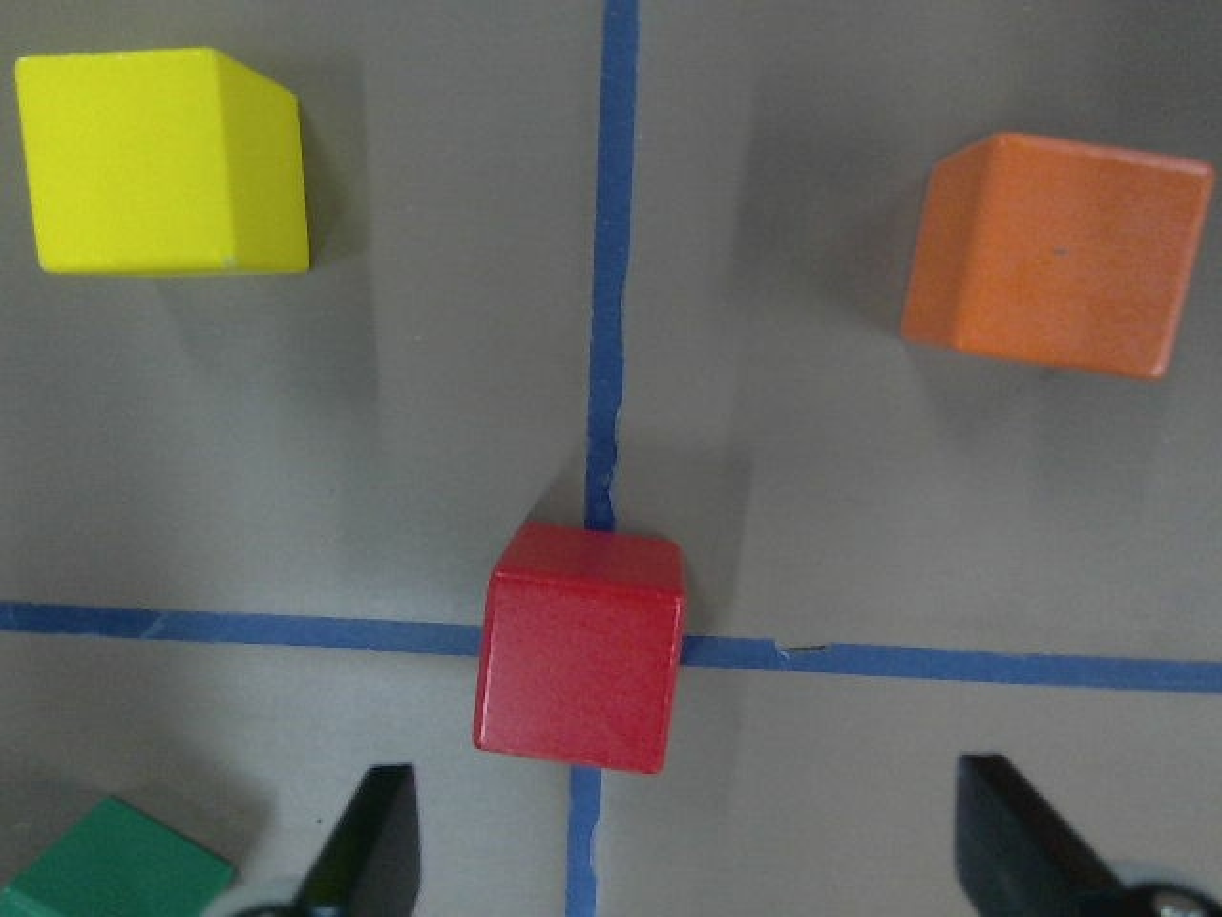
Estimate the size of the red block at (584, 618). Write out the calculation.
Actual size ≈ 6.2 cm
Edge pixels: (566, 760), (595, 533)
Apparent size = √((595 − 566)² + (760 − 533)²) = 229 px
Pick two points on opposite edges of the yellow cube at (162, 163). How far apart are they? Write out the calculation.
Actual size ≈ 4.9 cm
Edge pixels: (156, 50), (168, 273)
Apparent size = √((168 − 156)² + (273 − 50)²) = 223 px
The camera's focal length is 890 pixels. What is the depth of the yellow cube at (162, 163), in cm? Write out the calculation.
Depth = focal length × actual size ÷ apparent size = 890 × 4.9 ÷ 223 = 19.6 cm
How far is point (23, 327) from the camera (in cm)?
26.1
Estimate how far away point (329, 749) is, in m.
0.281
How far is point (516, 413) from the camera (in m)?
0.259
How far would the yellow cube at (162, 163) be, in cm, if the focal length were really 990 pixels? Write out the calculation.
Depth = focal length × actual size ÷ apparent size = 990 × 4.9 ÷ 223 = 21.8 cm
